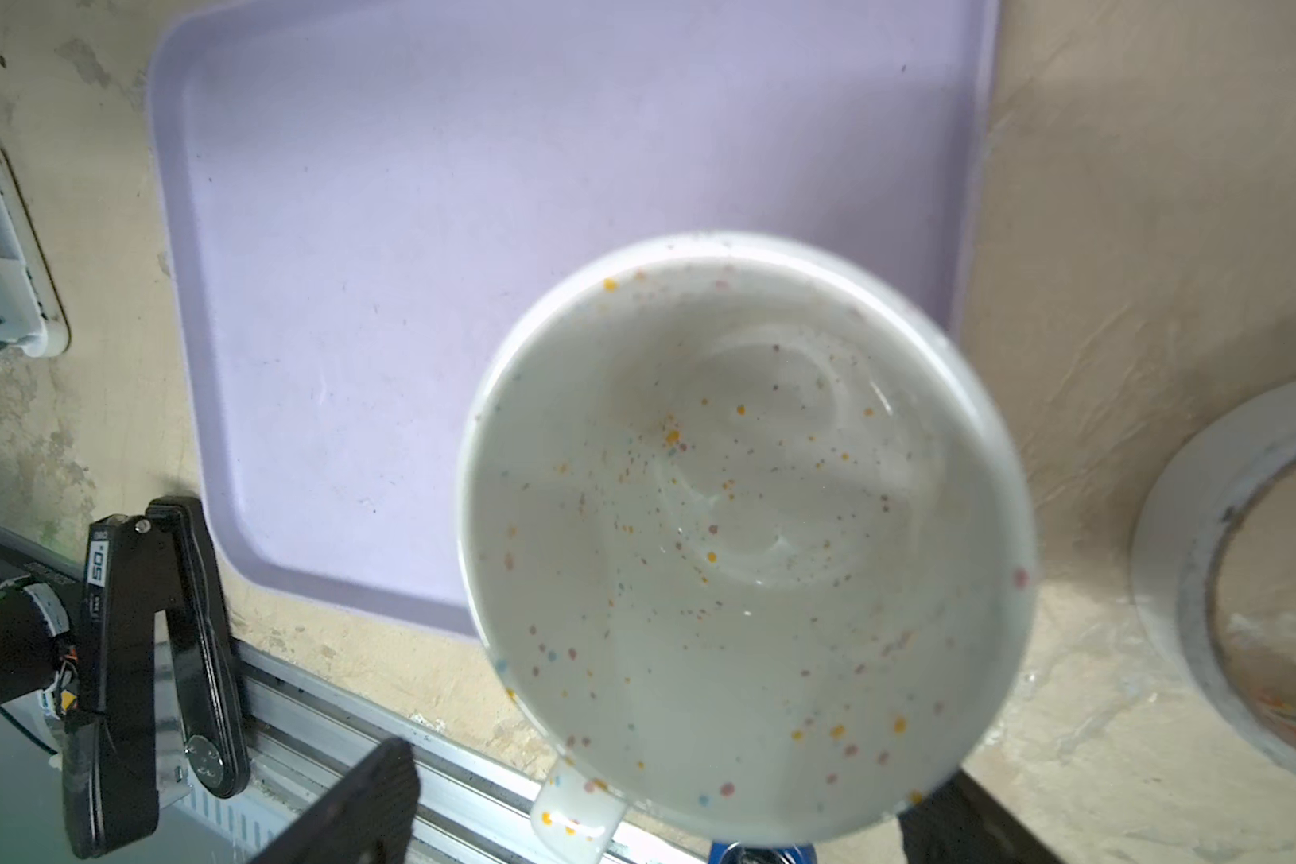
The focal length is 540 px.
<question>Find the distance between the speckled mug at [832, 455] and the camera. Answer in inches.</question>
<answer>6 inches</answer>
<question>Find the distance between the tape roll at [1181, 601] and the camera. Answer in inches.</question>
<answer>5 inches</answer>
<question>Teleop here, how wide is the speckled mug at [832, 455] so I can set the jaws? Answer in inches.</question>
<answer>3 inches</answer>
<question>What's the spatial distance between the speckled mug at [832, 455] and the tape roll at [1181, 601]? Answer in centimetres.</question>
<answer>8 centimetres</answer>
